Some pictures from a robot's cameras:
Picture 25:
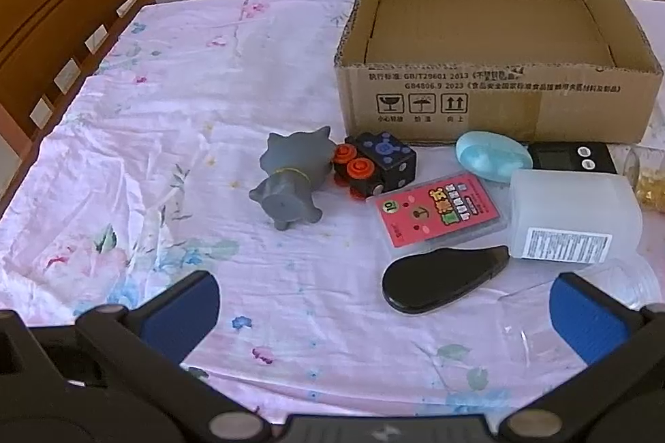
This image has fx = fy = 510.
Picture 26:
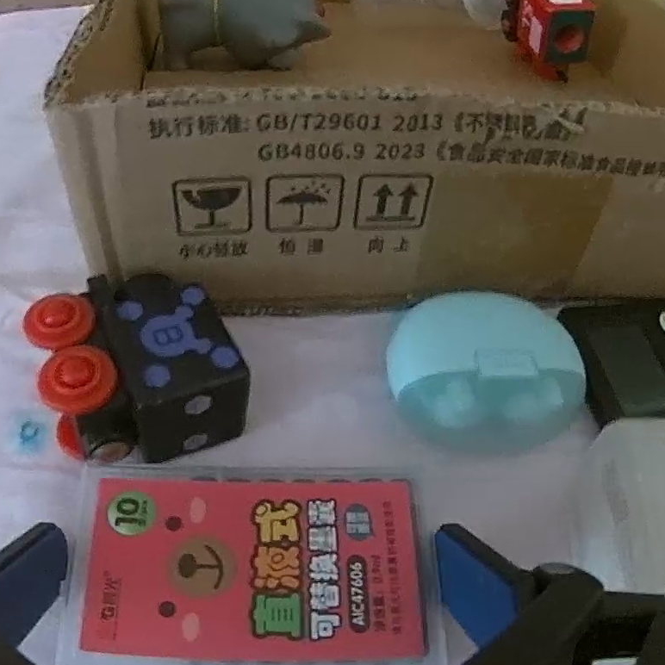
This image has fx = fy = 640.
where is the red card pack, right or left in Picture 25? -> right
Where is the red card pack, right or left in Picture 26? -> left
